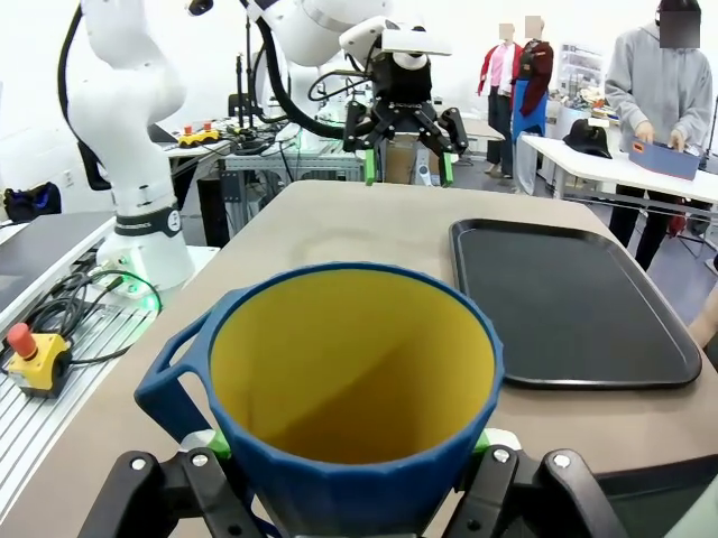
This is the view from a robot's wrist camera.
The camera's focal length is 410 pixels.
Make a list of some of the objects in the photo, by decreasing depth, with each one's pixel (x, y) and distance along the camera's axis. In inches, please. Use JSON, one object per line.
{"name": "mannequin", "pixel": [500, 67], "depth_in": 137.2}
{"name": "mannequin", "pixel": [536, 61], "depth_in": 110.8}
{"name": "black backpack", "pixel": [45, 198], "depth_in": 74.6}
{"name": "black cap", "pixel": [585, 138], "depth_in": 48.5}
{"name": "black tray", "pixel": [569, 308], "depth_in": 15.8}

